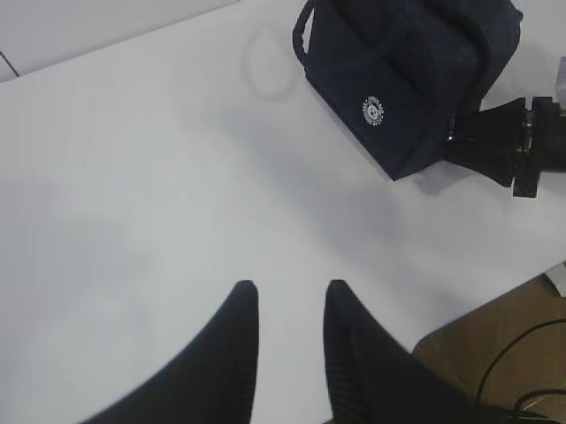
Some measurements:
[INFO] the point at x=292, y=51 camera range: 682 mm.
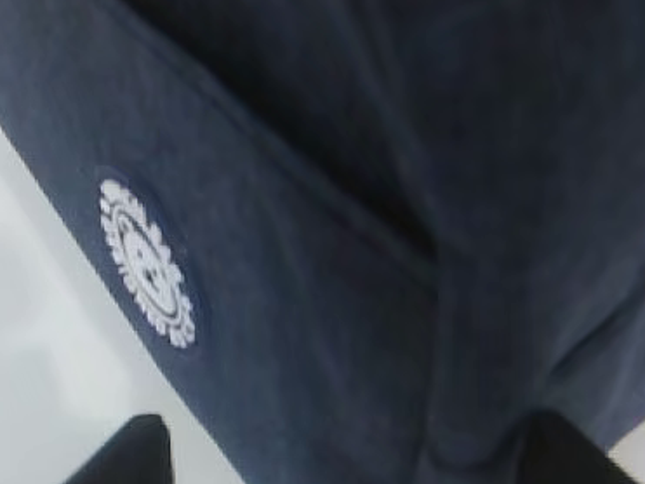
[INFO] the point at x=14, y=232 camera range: 281 mm.
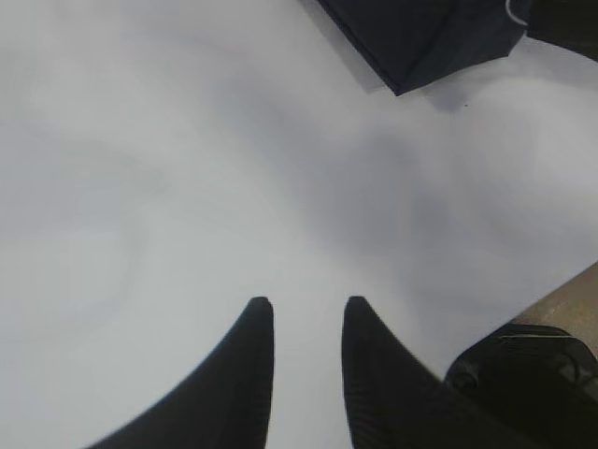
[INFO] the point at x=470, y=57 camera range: 340 mm.
